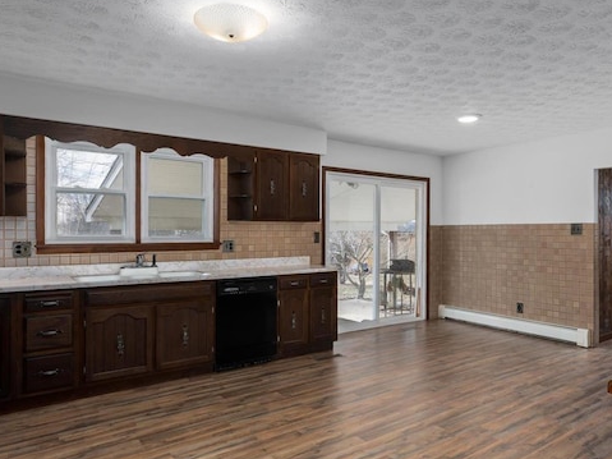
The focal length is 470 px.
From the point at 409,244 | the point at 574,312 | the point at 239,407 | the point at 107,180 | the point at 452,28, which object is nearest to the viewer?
the point at 452,28

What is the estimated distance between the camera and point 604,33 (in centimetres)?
258

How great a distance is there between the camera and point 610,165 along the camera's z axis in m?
4.83

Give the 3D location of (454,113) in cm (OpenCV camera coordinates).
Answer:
(140, -110, 434)

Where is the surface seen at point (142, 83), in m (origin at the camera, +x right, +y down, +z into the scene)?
(-1.26, -1.12, 3.69)

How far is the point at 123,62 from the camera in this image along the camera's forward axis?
3.23 m

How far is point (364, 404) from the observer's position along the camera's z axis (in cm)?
332

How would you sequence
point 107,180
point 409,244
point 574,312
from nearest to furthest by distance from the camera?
1. point 107,180
2. point 574,312
3. point 409,244

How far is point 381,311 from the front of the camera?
6174 mm

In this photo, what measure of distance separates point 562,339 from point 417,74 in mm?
3674

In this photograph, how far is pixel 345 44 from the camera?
9.25 ft

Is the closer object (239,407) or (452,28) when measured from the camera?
(452,28)

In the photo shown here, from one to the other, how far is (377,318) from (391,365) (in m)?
1.79

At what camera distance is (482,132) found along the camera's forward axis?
5.14 metres

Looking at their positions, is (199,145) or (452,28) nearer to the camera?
(452,28)

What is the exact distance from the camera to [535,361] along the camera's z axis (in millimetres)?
4369

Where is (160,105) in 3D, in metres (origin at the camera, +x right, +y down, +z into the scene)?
(-1.28, -1.09, 4.20)

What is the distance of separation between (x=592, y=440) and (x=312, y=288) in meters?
2.70

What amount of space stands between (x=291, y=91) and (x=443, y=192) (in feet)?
12.2

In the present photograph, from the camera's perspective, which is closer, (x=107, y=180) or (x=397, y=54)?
(x=397, y=54)

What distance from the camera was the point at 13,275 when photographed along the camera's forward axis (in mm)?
3738

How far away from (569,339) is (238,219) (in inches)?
154

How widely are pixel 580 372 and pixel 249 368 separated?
116 inches
